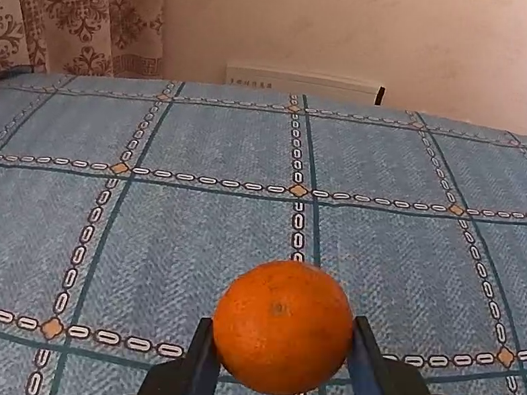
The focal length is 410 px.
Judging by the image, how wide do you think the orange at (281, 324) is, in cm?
3.9 cm

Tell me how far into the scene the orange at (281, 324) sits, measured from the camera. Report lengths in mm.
104 mm

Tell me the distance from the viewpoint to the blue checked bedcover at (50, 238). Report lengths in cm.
22.3 cm

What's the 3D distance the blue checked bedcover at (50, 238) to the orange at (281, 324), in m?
0.185 m

